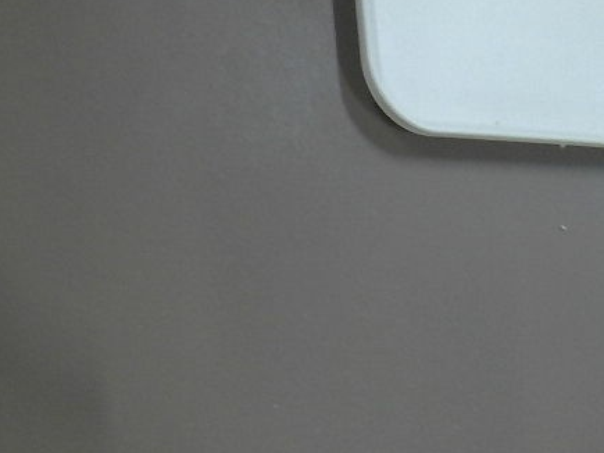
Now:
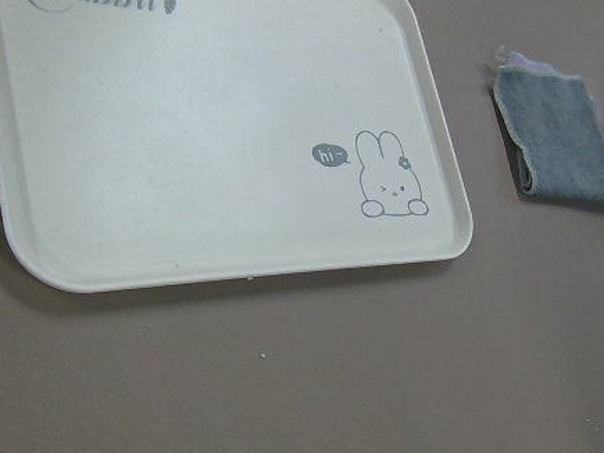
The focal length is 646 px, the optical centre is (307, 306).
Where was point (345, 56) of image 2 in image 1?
out of view
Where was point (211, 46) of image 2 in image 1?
out of view
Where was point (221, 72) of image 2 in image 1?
out of view
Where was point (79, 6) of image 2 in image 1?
out of view
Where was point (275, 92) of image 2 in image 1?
out of view
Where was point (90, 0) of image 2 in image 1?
out of view
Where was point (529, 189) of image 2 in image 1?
out of view
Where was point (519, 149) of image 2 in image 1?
out of view
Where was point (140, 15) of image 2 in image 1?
out of view
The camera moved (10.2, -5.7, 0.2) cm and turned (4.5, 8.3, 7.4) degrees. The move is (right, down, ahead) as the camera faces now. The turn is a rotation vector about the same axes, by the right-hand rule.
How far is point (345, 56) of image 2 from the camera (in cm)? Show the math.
Same point in image 1: out of view, so can't triangulate
Depth by eye ≈ 45.0 cm
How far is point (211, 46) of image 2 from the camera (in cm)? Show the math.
Same point in image 1: out of view, so can't triangulate
Depth by eye ≈ 39.1 cm
